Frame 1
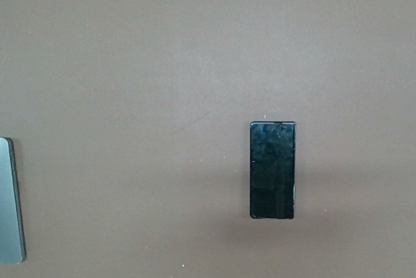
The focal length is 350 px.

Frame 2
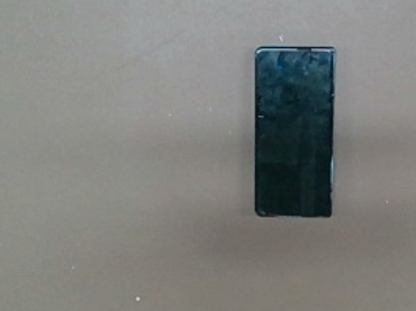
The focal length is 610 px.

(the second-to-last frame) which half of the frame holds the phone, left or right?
Right
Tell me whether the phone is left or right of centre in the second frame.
Right
